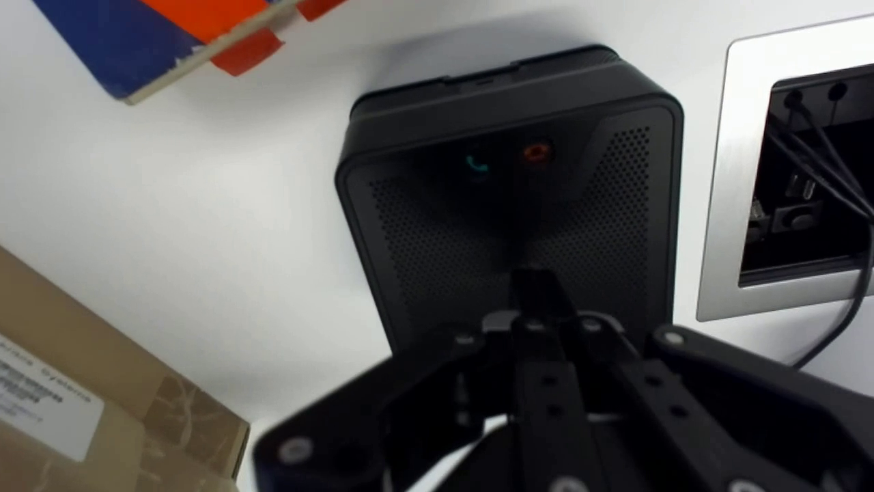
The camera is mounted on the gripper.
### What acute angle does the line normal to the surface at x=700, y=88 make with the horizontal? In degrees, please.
90

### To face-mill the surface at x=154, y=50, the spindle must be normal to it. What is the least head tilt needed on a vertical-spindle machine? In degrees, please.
4

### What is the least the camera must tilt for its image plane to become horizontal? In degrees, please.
32

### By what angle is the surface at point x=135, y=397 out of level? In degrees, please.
79

